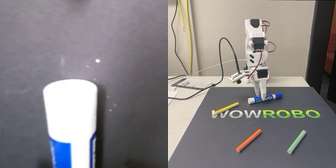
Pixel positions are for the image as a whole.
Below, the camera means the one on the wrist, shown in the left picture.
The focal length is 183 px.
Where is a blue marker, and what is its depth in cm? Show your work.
Position in the image: (70, 141)
Edge pixels: (50, 147), (95, 147)
Size in pixels = 95 − 50 = 45 px
Actual size ≈ 1.6 cm
Depth = focal length × actual size ÷ size in pixels = 183 × 1.6 ÷ 45 = 6.5 cm
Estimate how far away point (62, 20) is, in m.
0.07
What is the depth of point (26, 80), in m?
0.07
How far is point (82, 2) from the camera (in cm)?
6.2
